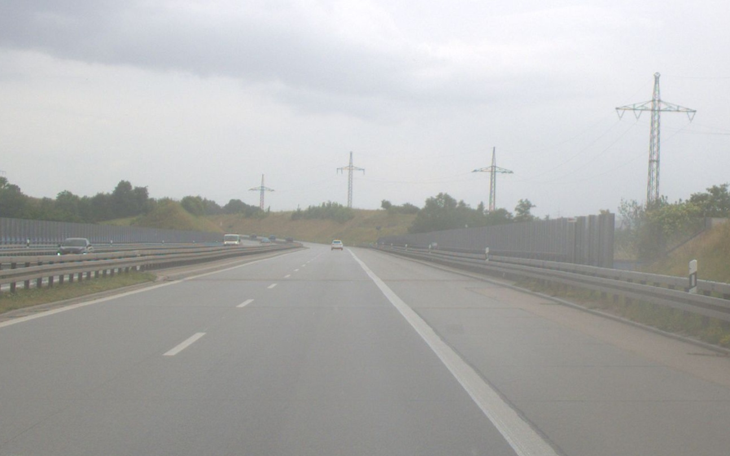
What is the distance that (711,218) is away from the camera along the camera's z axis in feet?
183

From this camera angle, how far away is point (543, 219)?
79096 mm

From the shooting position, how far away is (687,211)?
55.4 metres

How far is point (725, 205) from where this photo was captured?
5566 centimetres

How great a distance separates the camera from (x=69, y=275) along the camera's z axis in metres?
52.5

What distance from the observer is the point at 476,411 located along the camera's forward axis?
55.6 ft

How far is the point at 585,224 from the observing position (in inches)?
2538

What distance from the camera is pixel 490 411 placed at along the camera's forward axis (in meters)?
16.9

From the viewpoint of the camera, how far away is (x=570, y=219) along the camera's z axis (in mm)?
67801
